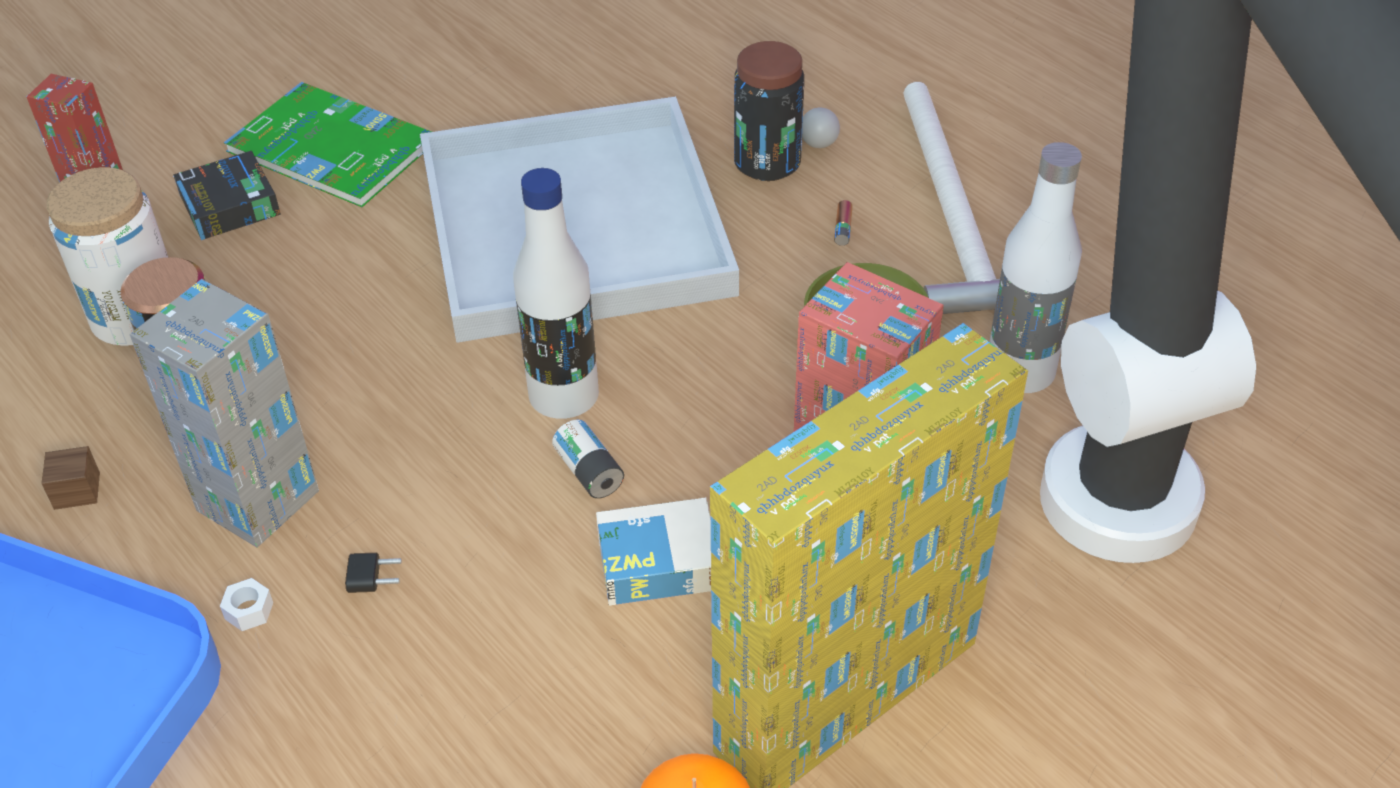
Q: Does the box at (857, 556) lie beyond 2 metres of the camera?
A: No.
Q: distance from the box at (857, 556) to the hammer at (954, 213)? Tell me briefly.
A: My estimate is 0.60 metres.
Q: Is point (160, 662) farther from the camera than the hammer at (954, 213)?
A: No.
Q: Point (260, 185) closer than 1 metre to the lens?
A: No.
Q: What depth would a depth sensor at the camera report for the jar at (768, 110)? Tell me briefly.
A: It's roughly 1.49 metres from the lens.
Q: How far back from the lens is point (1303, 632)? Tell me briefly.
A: Roughly 1.18 metres from the viewpoint.
